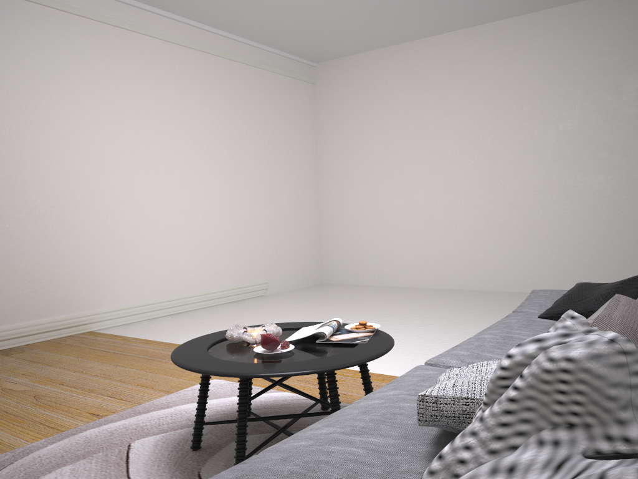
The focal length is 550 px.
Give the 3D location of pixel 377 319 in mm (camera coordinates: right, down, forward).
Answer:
(347, 749, 5205)

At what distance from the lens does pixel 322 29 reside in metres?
6.56

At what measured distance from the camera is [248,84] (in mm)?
6916

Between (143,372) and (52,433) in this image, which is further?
(143,372)

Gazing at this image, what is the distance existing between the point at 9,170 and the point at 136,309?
5.67 ft

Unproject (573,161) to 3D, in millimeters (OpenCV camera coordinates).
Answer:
(2587, -870, 6144)

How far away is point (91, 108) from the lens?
517 cm

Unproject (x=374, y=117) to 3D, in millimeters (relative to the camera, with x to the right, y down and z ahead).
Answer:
(459, -1671, 7533)

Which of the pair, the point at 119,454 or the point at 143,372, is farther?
the point at 143,372

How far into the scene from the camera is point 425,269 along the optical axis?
7.23 meters

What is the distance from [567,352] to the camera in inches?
23.2

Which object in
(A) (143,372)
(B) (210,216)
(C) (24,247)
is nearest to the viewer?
(A) (143,372)

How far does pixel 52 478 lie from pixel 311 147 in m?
6.30

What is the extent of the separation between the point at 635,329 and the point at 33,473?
2.30 metres

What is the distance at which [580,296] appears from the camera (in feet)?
8.27

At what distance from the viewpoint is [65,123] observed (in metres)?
4.96

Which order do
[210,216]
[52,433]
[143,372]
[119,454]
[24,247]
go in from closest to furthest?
[119,454] < [52,433] < [143,372] < [24,247] < [210,216]

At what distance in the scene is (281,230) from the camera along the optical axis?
7417mm

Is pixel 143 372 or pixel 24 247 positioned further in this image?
pixel 24 247

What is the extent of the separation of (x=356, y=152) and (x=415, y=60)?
145 cm

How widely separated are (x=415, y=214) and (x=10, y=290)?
4.66 m

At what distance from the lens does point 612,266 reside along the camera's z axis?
5.99 metres

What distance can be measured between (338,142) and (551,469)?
7.57m
